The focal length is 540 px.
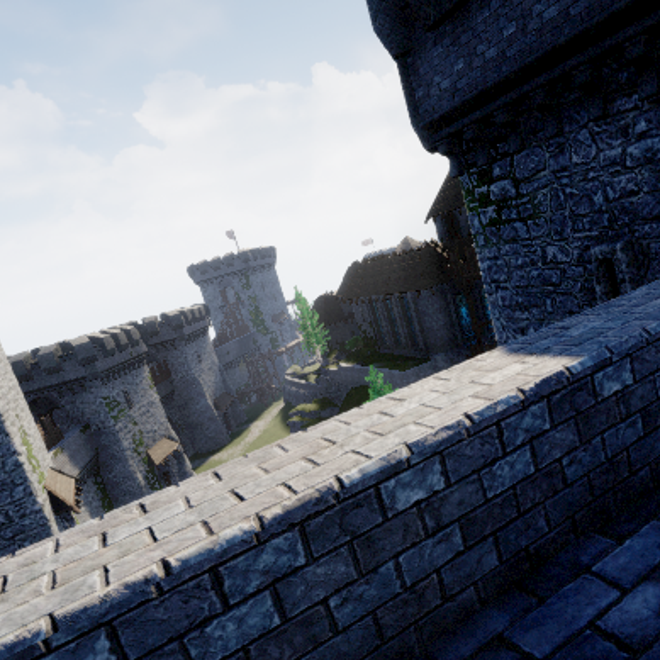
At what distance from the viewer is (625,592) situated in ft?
8.14

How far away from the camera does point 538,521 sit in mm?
2854

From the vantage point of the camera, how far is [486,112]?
427 inches

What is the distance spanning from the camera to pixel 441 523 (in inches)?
102

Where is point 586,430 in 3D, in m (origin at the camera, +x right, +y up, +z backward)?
(1.52, -0.59, -3.00)

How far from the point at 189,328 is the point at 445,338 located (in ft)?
118

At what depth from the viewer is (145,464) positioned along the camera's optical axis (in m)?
52.2

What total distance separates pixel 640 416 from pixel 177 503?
2.77m

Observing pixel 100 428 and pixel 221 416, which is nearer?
pixel 100 428

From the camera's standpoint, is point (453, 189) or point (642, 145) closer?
point (642, 145)

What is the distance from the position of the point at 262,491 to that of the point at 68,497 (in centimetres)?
2940

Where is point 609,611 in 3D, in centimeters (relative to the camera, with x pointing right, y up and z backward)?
(135, -136, -238)

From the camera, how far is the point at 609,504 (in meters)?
3.09

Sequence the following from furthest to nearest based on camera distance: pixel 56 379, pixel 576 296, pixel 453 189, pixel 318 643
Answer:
pixel 453 189 → pixel 56 379 → pixel 576 296 → pixel 318 643

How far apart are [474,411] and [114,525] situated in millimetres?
1841

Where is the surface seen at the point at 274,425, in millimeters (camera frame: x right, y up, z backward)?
(-6853, -12563, -71726)

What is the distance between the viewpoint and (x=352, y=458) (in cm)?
259

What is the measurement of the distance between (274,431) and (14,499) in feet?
148

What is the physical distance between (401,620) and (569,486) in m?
1.24

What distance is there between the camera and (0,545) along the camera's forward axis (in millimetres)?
24294

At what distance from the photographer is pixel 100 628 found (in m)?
2.03

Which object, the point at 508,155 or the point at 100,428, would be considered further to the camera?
the point at 100,428

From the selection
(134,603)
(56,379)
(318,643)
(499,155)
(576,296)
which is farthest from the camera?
(56,379)
